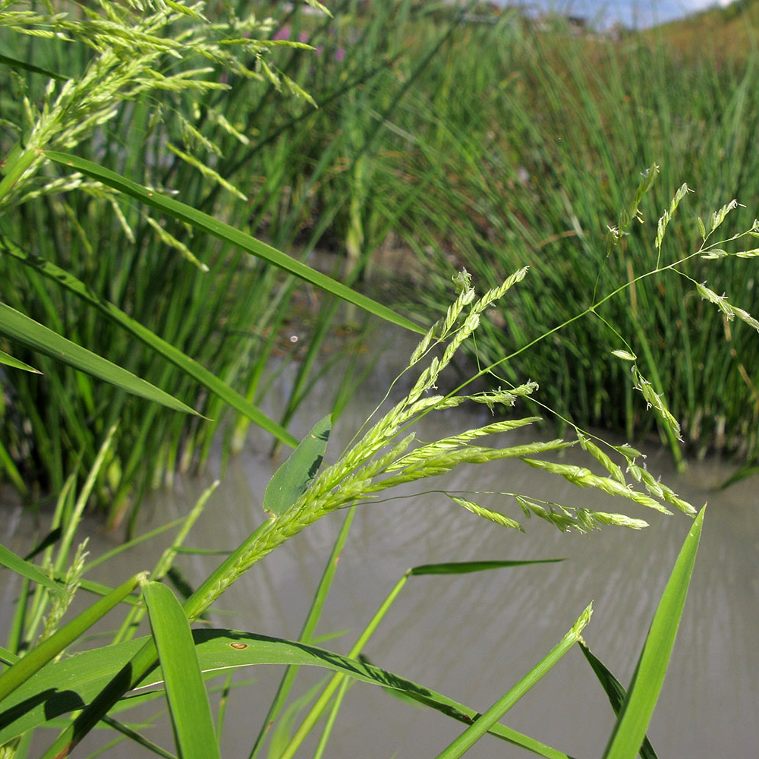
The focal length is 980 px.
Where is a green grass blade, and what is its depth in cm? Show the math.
Pixel: (230, 236)
Edges: (45, 151), (421, 330)
Size in the image = √((421 - 45)² + (330 - 151)²) = 416 px
True size ≈ 11.5 cm
Distance = focal length · true size / size in the image = 980 · 11.5 / 416 = 27.1 cm
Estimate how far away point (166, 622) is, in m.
0.225
